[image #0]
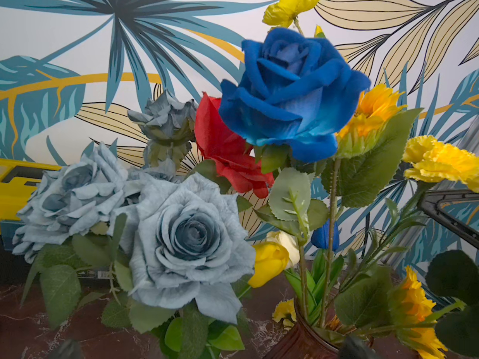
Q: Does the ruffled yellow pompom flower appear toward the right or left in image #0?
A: right
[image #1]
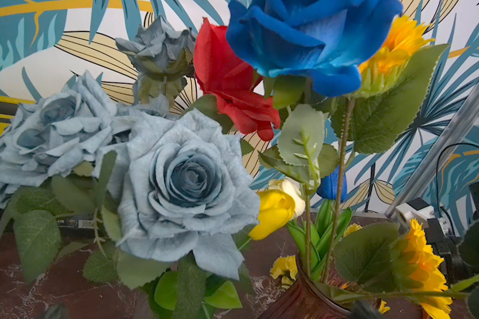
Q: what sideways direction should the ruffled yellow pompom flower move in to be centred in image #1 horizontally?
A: left
